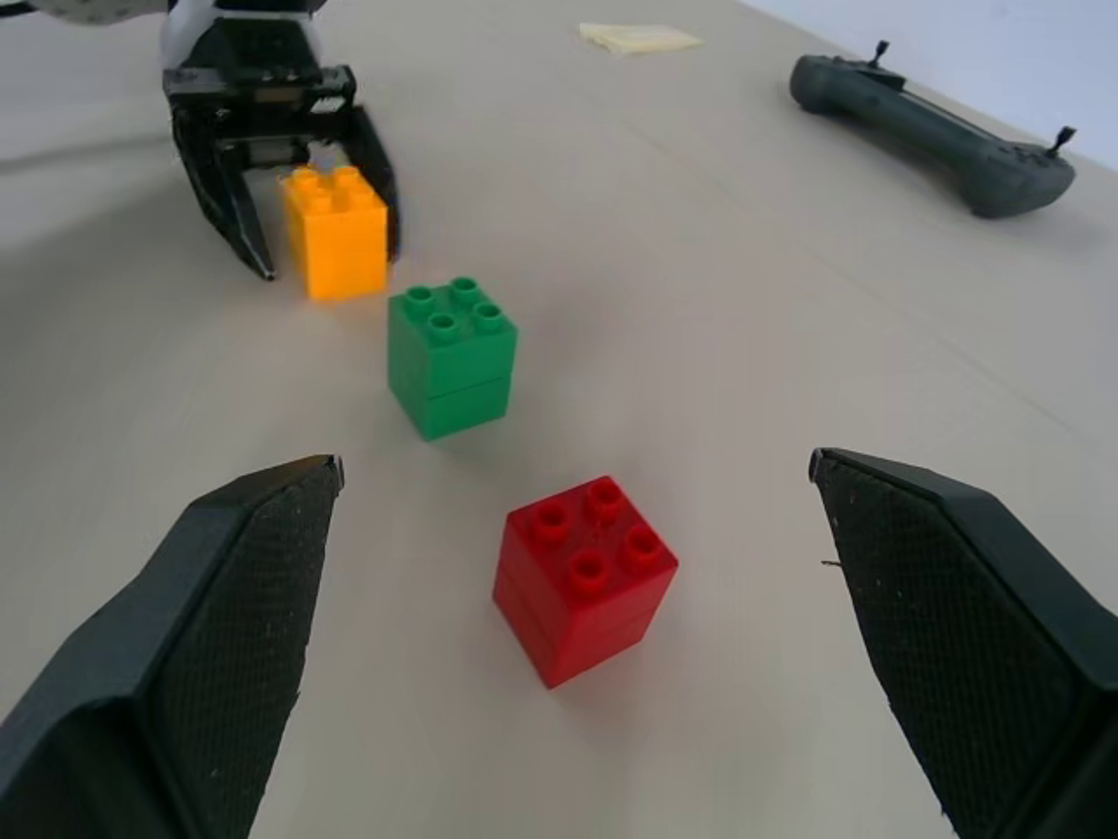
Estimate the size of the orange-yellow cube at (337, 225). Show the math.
Real span ≈ 4.7 cm
Edges: (331, 173), (347, 298)
Apparent span = √((347 - 331)² + (298 - 173)²) = 126 px
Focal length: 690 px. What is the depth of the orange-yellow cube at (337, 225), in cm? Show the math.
Depth = focal length × real span / apparent span = 690 × 4.7 / 126 = 25.7 cm
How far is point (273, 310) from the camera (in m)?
0.260
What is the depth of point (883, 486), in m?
0.084
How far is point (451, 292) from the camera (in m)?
0.223
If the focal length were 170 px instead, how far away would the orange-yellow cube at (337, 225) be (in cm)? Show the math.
Depth = focal length × real span / apparent span = 170 × 4.7 / 126 = 6.3 cm
